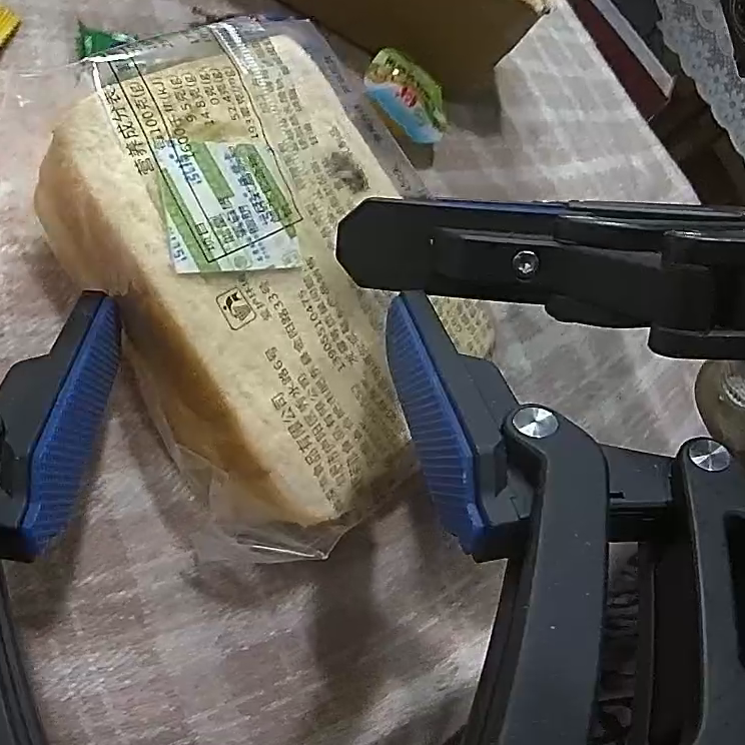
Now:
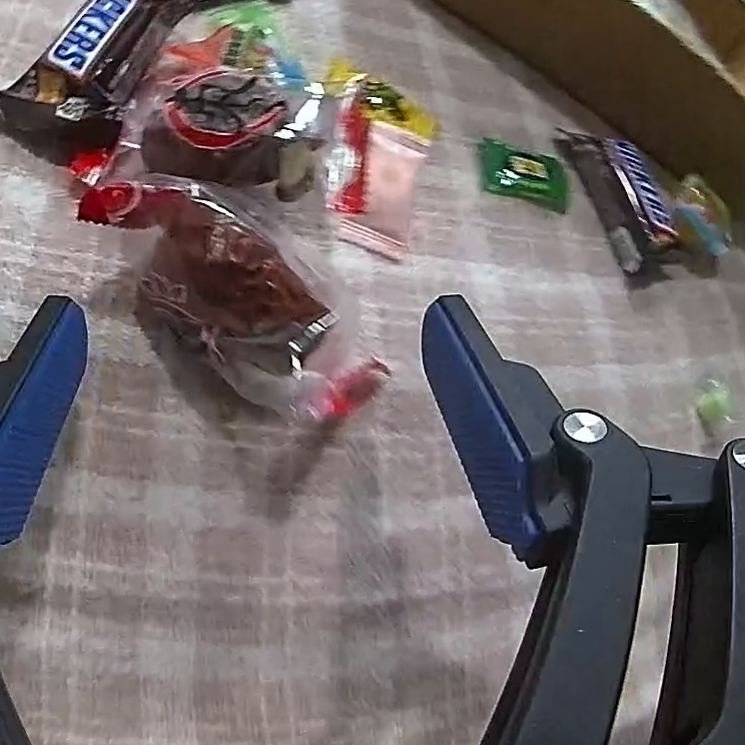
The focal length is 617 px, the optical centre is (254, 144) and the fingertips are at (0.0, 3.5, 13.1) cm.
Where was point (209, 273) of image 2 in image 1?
out of view
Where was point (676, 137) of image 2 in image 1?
[369, 12]
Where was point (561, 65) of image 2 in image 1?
out of view
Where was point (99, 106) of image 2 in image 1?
out of view
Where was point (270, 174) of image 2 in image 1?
out of view
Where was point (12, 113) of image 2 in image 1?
out of view
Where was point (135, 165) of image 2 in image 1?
out of view
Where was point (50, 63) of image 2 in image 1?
out of view
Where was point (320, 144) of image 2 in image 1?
out of view
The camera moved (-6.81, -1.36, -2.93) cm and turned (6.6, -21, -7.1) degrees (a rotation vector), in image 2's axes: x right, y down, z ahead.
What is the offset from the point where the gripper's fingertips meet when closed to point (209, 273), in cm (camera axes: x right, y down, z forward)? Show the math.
Same point in image 1: out of view, so can't triangulate
Estimated depth ≈ 12.8 cm
Right of the camera = (x - centre x) * depth / focal length = (209 - 254) * 12.8 / 617 = -0.9 cm
Down from the camera = (y - centre y) * depth / focal length = (273 - 144) * 12.8 / 617 = 2.7 cm
Offset = (right, down, depth) - fingertips = (-0.9, 2.7, 12.8) - (0.0, 3.5, 13.1) = (-0.9, -0.8, -0.3) cm
Between the fingers? yes
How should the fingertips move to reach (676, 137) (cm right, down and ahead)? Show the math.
Same point in image 1: (369, 12)
Lens distortion: too large to triangulate
Estimated depth ≈ 24.8 cm
Right of the camera ≈ 20.4 cm
Down from the camera ≈ -0.3 cm
Offset = (right, down, depth) - fingertips = (20.4, -0.3, 24.8) - (0.0, 3.5, 13.1) = (20.4, -3.8, 11.7) cm
Between the fingers? no
